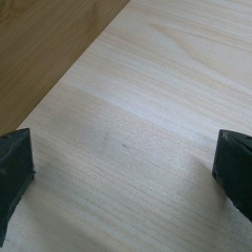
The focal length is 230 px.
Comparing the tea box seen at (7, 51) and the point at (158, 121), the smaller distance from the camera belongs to the tea box seen at (7, 51).
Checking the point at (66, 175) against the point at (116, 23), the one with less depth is the point at (66, 175).
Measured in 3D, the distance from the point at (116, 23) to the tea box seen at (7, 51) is 9.0 cm.
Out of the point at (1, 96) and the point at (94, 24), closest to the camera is the point at (1, 96).
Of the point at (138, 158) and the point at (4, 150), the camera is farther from the point at (138, 158).
